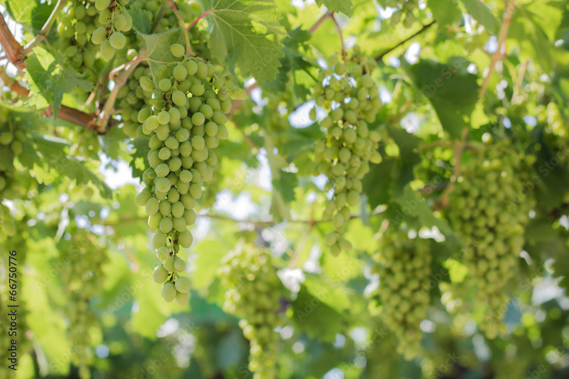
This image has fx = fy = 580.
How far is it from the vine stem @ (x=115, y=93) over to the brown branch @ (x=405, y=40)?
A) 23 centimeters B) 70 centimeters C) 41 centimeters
C) 41 centimeters

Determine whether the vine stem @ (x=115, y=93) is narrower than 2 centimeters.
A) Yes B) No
A) Yes

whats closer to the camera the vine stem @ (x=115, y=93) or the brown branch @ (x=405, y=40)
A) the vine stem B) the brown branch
A) the vine stem

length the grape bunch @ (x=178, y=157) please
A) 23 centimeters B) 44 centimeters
A) 23 centimeters

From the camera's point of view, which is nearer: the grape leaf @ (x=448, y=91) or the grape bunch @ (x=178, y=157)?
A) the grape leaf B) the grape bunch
B) the grape bunch

